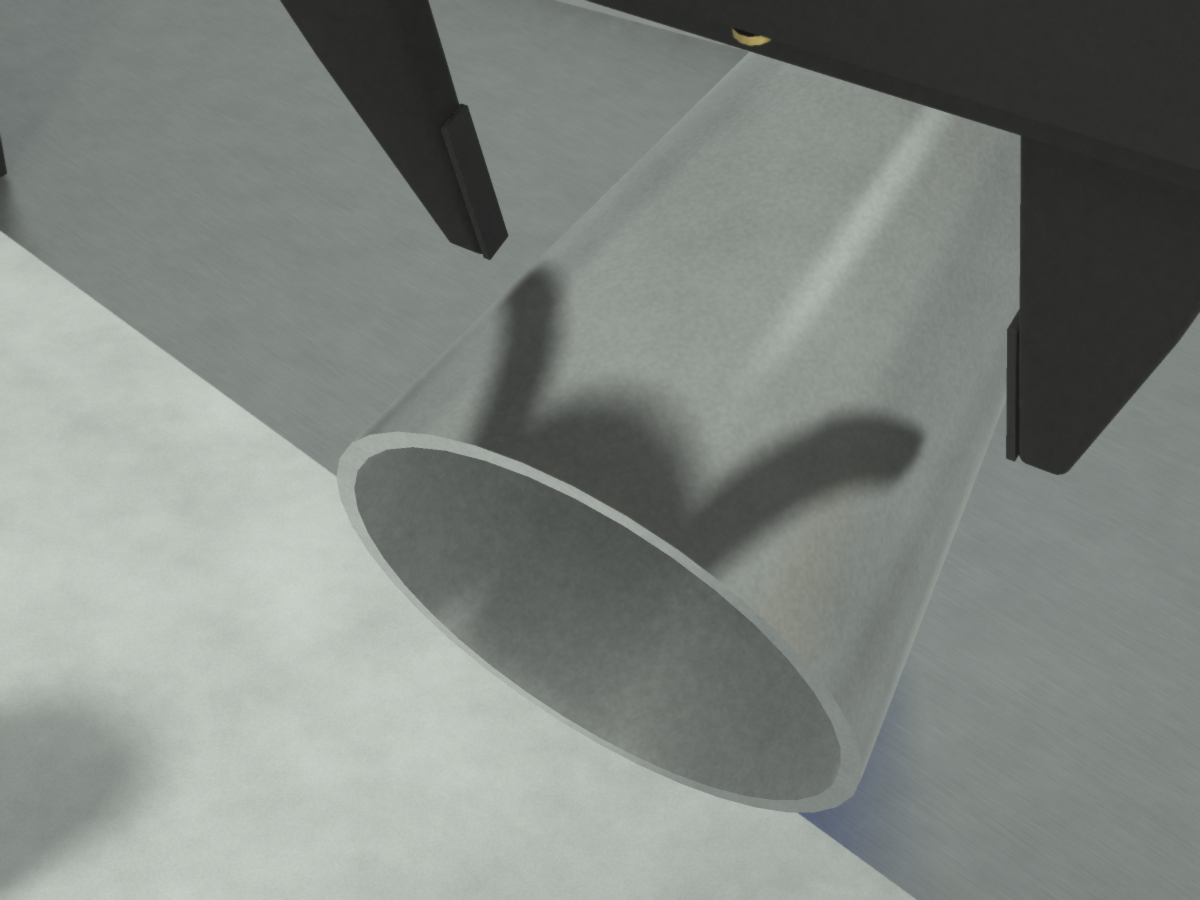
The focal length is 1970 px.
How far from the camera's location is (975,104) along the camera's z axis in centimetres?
19.7

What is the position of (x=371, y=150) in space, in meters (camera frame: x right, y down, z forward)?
(-0.312, -0.410, 2.692)

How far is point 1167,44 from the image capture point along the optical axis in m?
0.17

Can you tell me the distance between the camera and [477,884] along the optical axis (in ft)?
1.94

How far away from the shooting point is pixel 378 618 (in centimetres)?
69.2

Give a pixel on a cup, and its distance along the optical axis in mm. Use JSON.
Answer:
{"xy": [724, 428], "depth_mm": 242}

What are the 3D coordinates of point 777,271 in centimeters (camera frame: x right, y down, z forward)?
(2.3, -2.3, 25.6)

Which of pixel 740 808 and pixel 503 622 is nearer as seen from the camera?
pixel 503 622

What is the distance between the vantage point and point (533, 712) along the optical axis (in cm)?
65.3

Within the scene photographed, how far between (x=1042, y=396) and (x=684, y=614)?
0.09 metres

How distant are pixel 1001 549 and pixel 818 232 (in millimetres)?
1754

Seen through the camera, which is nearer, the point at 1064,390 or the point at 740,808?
the point at 1064,390

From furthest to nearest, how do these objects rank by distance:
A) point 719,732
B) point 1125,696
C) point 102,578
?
1. point 1125,696
2. point 102,578
3. point 719,732

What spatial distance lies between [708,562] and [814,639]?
0.058ft

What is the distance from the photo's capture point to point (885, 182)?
267mm

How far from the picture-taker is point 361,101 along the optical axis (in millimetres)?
276

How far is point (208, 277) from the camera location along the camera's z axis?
7.871ft

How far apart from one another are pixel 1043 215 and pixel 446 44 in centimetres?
285.6
